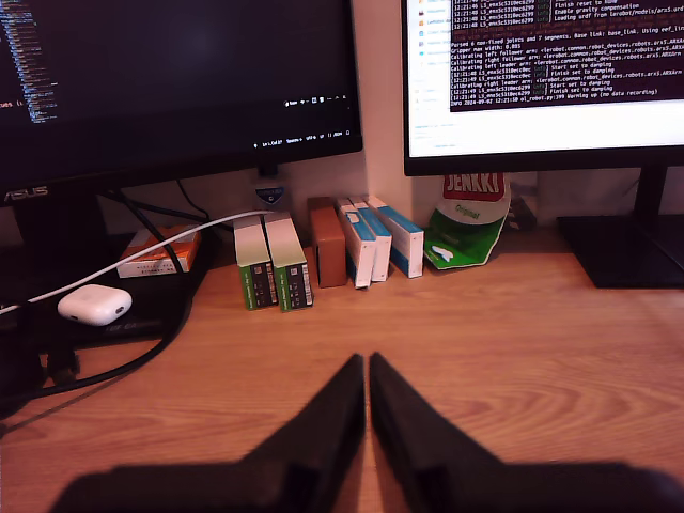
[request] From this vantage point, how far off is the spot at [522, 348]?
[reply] approximately 39 cm
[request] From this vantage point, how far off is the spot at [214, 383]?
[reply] approximately 38 cm
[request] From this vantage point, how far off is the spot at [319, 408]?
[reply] approximately 10 cm
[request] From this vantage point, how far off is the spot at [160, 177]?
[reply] approximately 46 cm
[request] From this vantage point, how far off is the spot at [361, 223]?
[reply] approximately 53 cm
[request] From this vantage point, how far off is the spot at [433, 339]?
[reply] approximately 41 cm
